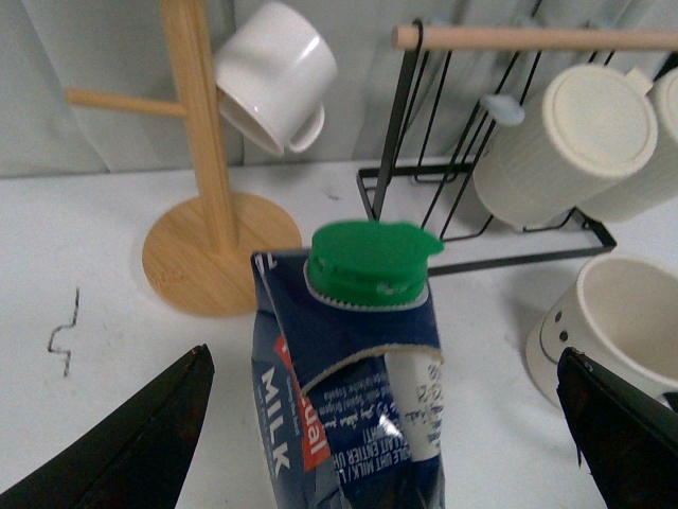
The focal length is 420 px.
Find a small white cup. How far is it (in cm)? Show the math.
Position in the image: (587, 133)
Opposite edges: (540, 95), (594, 193)
Apparent span = sqrt((594 - 540)^2 + (193 - 95)^2) = 112 px
True span: about 7.0 cm
Depth = focal length * true span / apparent span = 420 * 7.0 / 112 = 26.2 cm
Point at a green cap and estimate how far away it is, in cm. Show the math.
Position in the image: (363, 262)
Opposite edges: (309, 260), (426, 266)
Apparent span = sqrt((426 - 309)^2 + (266 - 260)^2) = 117 px
True span: about 2.9 cm
Depth = focal length * true span / apparent span = 420 * 2.9 / 117 = 10.4 cm
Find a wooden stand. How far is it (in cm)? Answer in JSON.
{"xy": [198, 248], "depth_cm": 33.7}
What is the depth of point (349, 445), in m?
0.08
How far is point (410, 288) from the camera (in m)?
0.10
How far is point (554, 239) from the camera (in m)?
0.40
